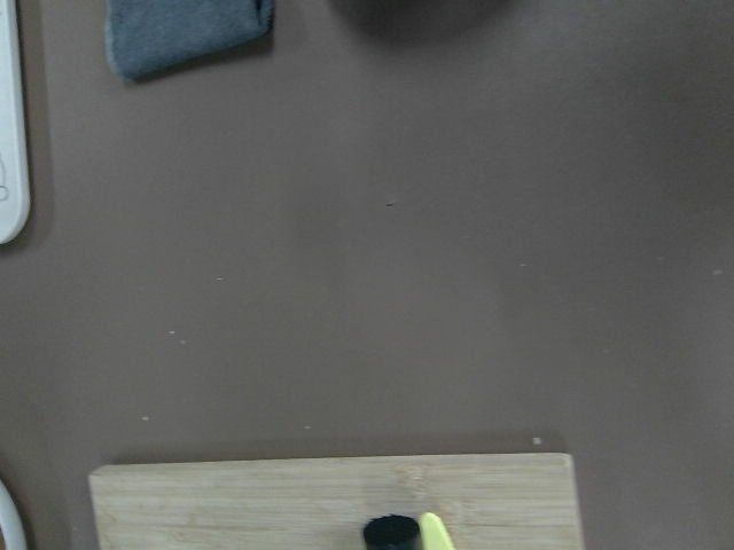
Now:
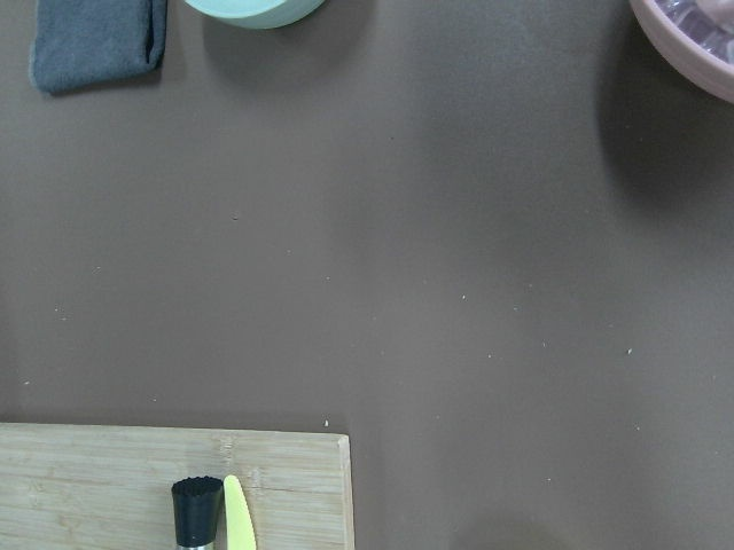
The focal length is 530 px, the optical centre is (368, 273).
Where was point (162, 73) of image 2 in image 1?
[274, 37]
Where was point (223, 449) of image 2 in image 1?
[411, 482]
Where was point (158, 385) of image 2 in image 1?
[310, 409]
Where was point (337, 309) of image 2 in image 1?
[537, 303]
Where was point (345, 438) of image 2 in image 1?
[568, 457]
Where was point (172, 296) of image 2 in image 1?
[316, 303]
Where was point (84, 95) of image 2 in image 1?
[176, 76]
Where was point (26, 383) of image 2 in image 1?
[145, 417]
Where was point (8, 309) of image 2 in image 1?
[112, 335]
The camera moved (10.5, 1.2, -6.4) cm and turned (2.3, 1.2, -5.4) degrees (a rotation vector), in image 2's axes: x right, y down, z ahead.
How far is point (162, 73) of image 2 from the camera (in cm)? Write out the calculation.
In image 1: (274, 37)
Lens distortion: small
With the camera's turn undone = (274, 37) rotated by (-2.3, -1.2, 5.4) degrees = (286, 53)
Disparity in x = 286 − 162 = 124 px
Pixels from centre = 286 − 368 = -82 px
Depth = (focal length × move right − pixels from centre × move ahead) / disparity = (530 × 10.5 − (-82) × (-6.4)) / 124 = (5565 − 524.8) / 124 = 5040.2 / 124 = 40.6 cm
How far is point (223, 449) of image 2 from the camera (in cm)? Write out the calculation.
In image 1: (411, 482)
Lens distortion: small
With the camera's turn undone = (411, 482) rotated by (-2.3, -1.2, 5.4) degrees = (379, 509)
Disparity in x = 379 − 223 = 156 px
Pixels from centre = 379 − 368 = 11 px
Depth = (focal length × move right − pixels from centre × move ahead) / disparity = (530 × 10.5 − 11 × (-6.4)) / 156 = (5565 − (-70.4)) / 156 = 5635.4 / 156 = 36.1 cm
